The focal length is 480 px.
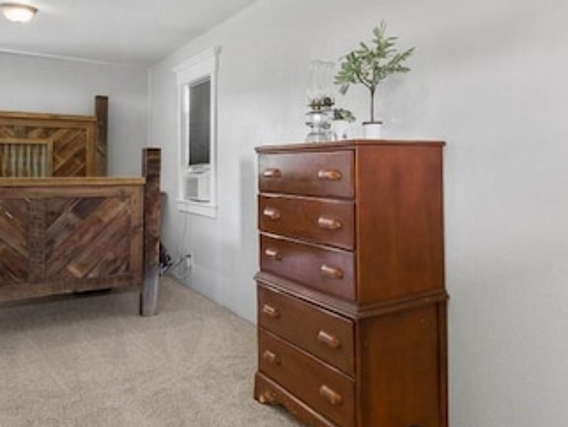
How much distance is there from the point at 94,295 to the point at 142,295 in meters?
0.93

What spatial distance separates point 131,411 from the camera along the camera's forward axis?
2.48 metres

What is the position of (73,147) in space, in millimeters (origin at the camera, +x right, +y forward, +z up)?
(-2213, 5288, 722)

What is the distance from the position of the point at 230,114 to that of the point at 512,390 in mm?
2849

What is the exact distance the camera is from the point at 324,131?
225 centimetres

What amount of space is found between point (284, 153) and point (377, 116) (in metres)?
0.54

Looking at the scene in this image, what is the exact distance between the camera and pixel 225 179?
4.06 m

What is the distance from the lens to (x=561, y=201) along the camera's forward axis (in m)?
1.58

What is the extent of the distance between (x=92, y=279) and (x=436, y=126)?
2.90m

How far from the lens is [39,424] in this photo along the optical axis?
2391 mm

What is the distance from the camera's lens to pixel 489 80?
1.77 meters

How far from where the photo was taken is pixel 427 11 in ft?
6.64

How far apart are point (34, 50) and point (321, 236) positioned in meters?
4.57

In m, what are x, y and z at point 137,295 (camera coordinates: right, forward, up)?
(-1.35, 4.73, -0.73)

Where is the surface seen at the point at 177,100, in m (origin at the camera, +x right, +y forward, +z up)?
(-1.09, 5.03, 1.20)

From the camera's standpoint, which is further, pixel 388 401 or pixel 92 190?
pixel 92 190

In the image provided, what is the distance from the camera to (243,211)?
3.77 metres

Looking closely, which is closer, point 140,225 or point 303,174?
point 303,174

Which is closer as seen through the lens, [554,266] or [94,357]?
[554,266]

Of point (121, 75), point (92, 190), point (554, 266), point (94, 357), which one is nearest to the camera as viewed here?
point (554, 266)

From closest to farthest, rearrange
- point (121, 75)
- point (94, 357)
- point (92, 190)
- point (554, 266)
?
point (554, 266) → point (94, 357) → point (92, 190) → point (121, 75)

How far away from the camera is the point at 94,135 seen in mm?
5368

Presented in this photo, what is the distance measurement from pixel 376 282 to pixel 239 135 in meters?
2.20
